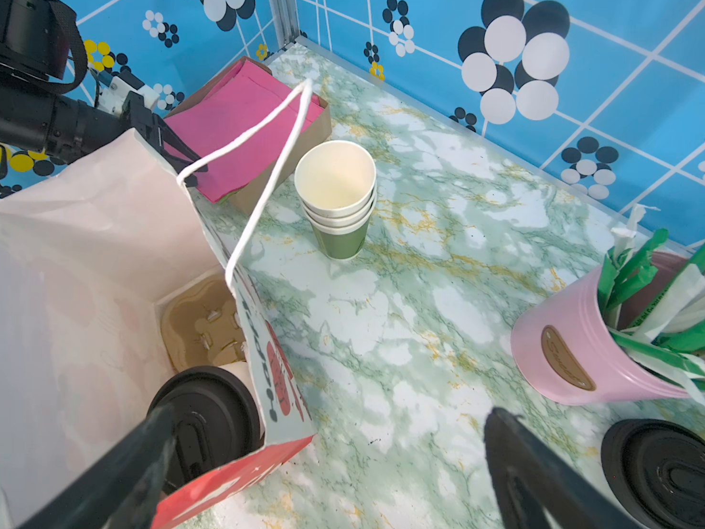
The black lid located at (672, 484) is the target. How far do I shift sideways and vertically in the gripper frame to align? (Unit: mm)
314 mm to the right and 220 mm down.
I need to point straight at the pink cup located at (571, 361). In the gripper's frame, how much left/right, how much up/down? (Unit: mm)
221 mm to the right and 126 mm down.
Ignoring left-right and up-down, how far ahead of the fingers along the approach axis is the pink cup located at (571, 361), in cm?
15.1 cm.
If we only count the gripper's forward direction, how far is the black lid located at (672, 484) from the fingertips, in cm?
10.6 cm.
